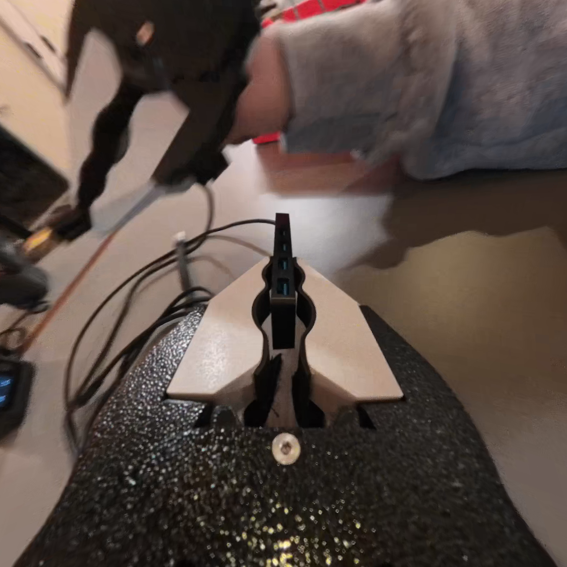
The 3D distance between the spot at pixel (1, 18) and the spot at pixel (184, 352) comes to 489.0 cm.
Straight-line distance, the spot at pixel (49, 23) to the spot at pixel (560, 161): 527.9 cm.
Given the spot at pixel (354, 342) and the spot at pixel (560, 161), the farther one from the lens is the spot at pixel (560, 161).
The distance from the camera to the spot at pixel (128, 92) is 12.3 cm.
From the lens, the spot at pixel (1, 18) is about 258.6 cm away.
